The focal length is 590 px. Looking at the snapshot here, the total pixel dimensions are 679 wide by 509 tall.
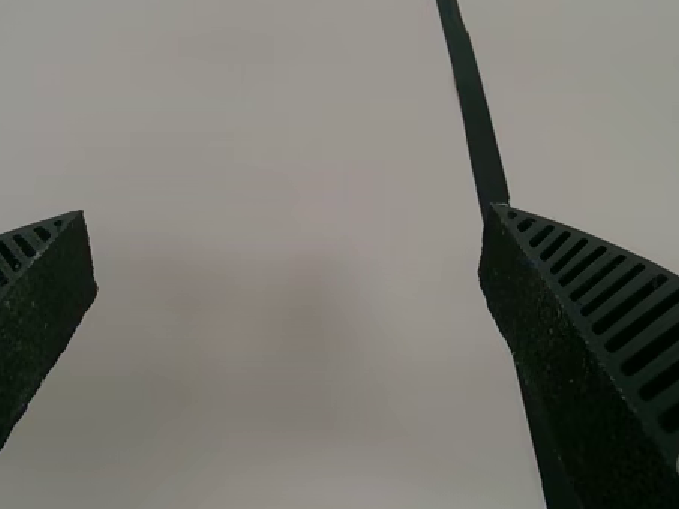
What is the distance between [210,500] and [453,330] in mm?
143

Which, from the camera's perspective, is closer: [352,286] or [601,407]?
[601,407]

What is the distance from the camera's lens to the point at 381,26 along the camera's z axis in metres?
0.470

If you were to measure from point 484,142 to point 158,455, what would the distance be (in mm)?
275

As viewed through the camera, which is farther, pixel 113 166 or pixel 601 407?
pixel 113 166

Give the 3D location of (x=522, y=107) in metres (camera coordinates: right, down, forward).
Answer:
(0.129, -0.105, 0.415)

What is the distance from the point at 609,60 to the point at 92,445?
43.8 centimetres

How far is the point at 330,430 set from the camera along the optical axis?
276 mm

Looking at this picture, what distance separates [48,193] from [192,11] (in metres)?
0.213

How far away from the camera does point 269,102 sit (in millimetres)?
412

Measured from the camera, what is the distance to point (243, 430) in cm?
27.5

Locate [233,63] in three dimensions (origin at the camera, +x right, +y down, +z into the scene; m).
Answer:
(-0.081, -0.145, 0.438)

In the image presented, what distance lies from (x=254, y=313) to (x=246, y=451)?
0.072 meters

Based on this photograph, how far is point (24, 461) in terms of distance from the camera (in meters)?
0.264

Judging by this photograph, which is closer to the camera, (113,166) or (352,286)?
(352,286)

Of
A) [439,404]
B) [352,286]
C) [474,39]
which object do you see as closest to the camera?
[439,404]

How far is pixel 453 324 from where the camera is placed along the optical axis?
0.311 metres

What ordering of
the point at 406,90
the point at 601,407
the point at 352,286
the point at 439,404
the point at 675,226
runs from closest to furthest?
the point at 601,407
the point at 439,404
the point at 352,286
the point at 675,226
the point at 406,90

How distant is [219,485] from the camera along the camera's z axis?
0.854 feet

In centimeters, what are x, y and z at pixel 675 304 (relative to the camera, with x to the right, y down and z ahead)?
(4.7, 0.7, 8.3)

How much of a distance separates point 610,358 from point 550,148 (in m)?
0.340

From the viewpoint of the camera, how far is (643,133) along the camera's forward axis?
0.401 meters

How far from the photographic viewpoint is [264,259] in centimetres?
33.2
